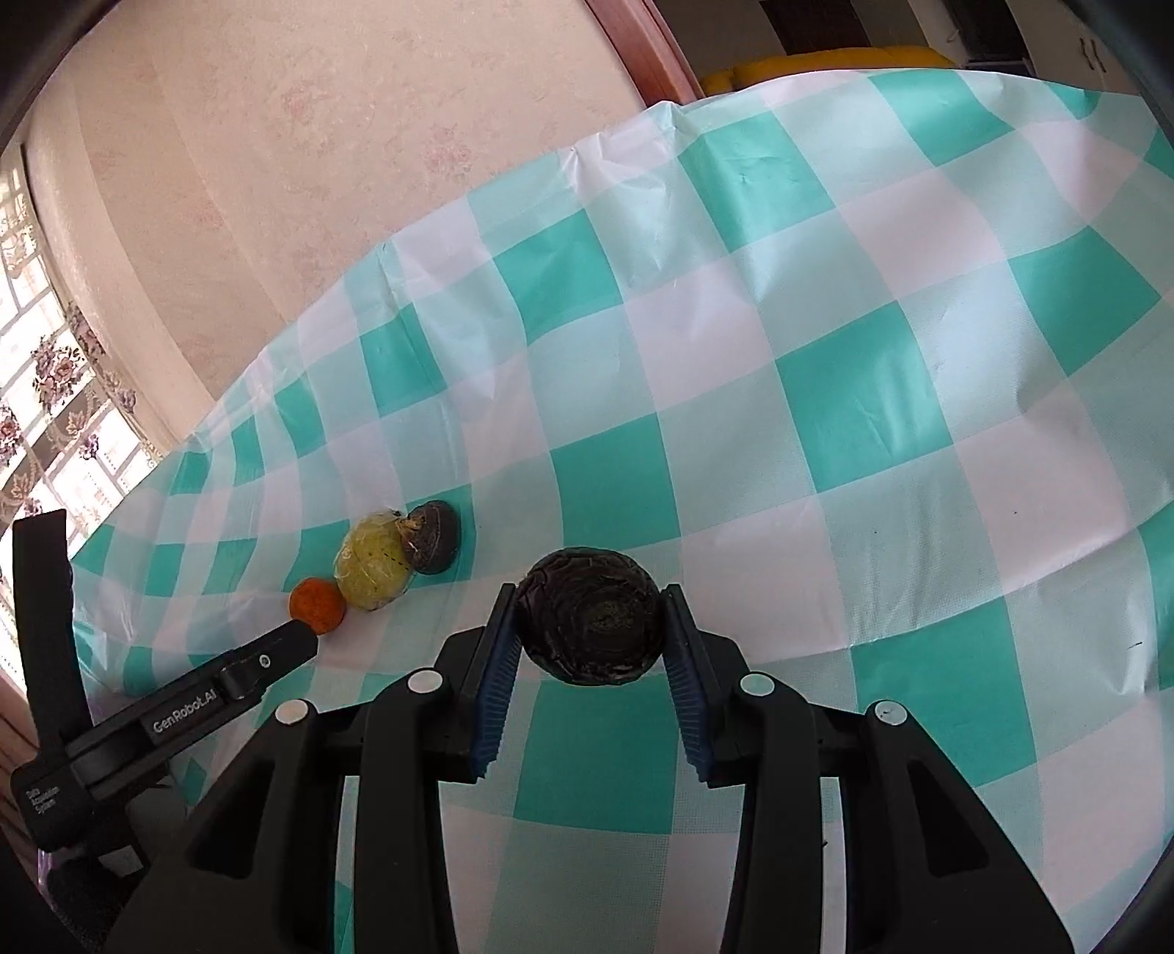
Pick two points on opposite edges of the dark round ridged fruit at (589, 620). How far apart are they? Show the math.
Actual span ≈ 3.6 cm
Opposite edges: (589, 548), (589, 686)
Apparent span = 686 − 548 = 138 px
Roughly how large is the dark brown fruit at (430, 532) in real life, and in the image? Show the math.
Actual span ≈ 4.0 cm
Opposite edges: (428, 502), (435, 575)
Apparent span = √((435 − 428)² + (575 − 502)²) = 73 px
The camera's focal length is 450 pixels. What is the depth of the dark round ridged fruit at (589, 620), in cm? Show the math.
Distance = focal length × actual span ÷ apparent span = 450 × 3.6 ÷ 138 = 11.7 cm
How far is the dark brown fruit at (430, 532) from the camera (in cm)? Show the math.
Distance = focal length × actual span ÷ apparent span = 450 × 4.0 ÷ 73 = 24.7 cm
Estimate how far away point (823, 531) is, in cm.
14.4
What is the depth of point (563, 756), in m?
0.14
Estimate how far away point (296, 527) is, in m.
0.30
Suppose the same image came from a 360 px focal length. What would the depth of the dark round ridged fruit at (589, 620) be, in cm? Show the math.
Distance = focal length × actual span ÷ apparent span = 360 × 3.6 ÷ 138 = 9.4 cm
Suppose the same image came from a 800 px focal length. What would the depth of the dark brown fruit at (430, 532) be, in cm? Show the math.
Distance = focal length × actual span ÷ apparent span = 800 × 4.0 ÷ 73 = 43.8 cm
